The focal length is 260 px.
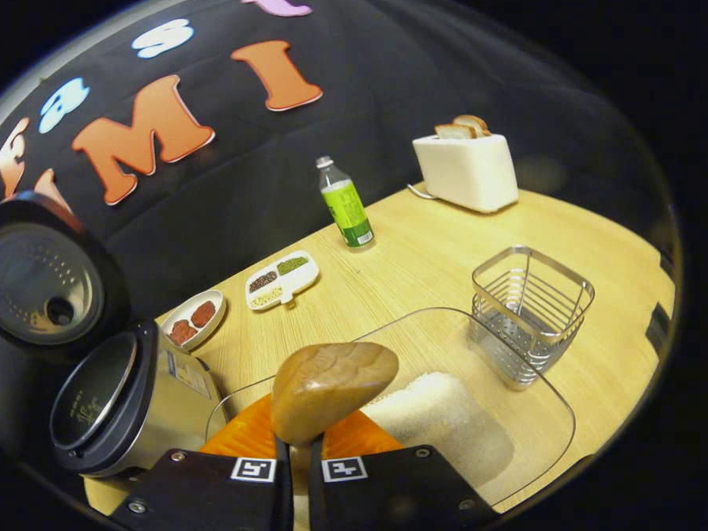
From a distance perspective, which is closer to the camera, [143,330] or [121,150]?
[143,330]

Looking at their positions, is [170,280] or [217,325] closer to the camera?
[217,325]

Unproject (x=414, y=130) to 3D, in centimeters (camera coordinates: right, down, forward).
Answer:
(21.6, -47.1, 67.4)

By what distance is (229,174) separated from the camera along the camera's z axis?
551 mm

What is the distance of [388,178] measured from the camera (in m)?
0.717

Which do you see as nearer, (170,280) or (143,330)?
(143,330)

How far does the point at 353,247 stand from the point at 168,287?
0.572 m

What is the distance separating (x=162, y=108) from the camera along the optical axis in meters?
0.382

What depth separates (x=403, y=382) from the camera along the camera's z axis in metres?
0.223

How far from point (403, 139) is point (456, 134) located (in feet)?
1.036

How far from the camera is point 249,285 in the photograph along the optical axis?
52.2cm

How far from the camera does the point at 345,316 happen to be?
0.352 metres

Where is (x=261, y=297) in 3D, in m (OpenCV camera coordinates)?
(-0.175, 0.070, 0.456)

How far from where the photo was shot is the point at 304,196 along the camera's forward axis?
0.655 meters

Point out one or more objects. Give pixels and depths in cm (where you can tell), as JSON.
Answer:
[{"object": "wooden spoon", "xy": [331, 388], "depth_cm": 6.9}, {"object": "clear container", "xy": [545, 415]}, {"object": "rice cooker", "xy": [130, 407], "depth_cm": 9.3}, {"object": "white toaster", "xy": [466, 168], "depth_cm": 39.8}, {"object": "wire chopstick holder", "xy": [531, 311]}, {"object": "wooden table", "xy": [422, 257], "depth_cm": 40.9}]

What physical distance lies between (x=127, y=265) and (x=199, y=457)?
2.544 feet

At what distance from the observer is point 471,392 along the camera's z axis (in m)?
0.183

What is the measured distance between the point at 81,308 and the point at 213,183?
48.6 centimetres
